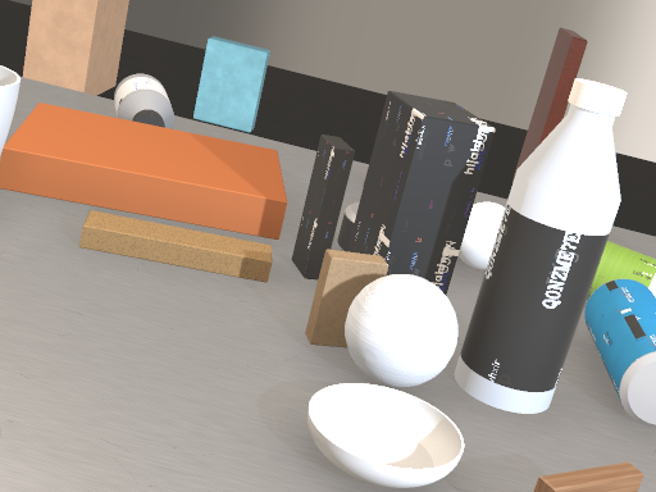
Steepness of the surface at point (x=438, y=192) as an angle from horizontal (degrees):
90
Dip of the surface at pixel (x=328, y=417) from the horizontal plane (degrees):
44
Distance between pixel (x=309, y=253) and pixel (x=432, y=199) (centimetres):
12
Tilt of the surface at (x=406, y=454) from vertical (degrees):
90
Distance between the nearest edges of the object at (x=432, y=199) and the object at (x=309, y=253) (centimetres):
2
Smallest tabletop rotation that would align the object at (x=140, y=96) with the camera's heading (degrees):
19
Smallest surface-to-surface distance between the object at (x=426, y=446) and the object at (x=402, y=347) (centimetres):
2
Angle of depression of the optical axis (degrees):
19
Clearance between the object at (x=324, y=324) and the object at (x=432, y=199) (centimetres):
1
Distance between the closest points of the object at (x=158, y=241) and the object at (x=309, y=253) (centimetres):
2
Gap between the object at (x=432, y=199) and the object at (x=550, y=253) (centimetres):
3
